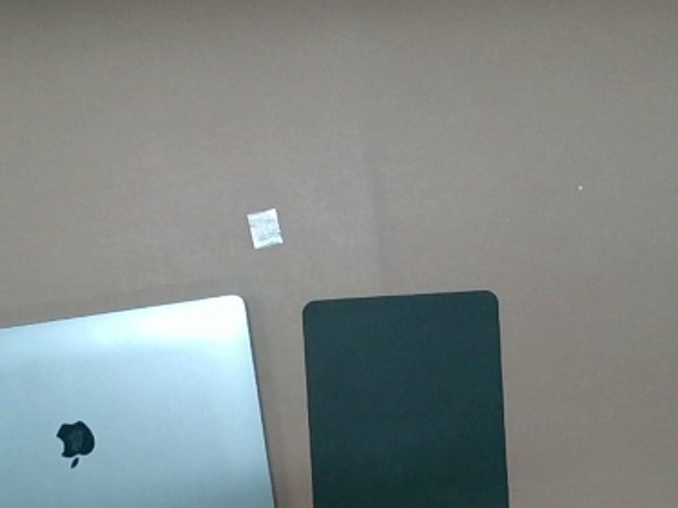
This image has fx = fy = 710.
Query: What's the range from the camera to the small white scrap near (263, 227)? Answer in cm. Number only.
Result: 58.8
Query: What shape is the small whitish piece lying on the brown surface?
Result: Square
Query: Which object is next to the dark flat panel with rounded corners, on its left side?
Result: A silver laptop is to the left of the dark panel.
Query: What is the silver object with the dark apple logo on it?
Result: A closed laptop
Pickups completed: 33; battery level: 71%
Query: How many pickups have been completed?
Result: 33 pickups
